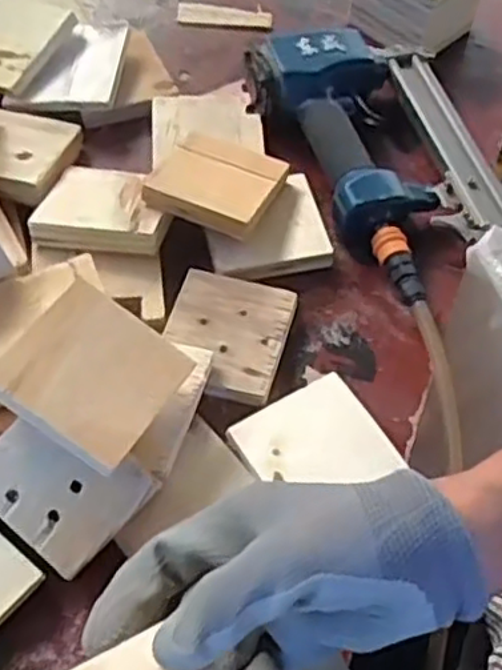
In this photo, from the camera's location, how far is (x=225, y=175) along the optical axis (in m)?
0.60

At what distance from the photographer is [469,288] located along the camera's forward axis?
2.099ft

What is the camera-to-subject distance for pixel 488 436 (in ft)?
2.54

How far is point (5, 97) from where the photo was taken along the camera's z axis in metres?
0.66

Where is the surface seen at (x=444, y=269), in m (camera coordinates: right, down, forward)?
(0.154, -0.051, 0.616)

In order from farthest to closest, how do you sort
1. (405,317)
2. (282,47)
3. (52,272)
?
(282,47) > (405,317) > (52,272)

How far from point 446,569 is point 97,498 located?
0.23 meters

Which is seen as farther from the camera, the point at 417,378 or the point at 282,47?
the point at 282,47

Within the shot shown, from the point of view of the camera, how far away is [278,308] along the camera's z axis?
571mm

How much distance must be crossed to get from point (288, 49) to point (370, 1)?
0.13m

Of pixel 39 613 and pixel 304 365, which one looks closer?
pixel 39 613

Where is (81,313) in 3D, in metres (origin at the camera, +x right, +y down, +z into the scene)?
(-0.100, -0.012, 0.485)

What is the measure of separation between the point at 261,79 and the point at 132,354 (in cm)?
28.7

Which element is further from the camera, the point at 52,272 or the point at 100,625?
the point at 52,272

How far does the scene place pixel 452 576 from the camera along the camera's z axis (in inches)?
12.21

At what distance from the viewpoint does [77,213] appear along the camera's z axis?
590mm

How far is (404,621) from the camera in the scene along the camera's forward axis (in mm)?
323

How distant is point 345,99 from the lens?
65.9 centimetres

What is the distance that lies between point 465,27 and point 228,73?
0.771 feet

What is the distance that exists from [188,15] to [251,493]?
0.56 meters

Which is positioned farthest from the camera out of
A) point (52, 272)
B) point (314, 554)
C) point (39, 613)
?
point (52, 272)

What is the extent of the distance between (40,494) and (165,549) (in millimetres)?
153

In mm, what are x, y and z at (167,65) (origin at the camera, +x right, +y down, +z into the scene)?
(-71, -236, 713)
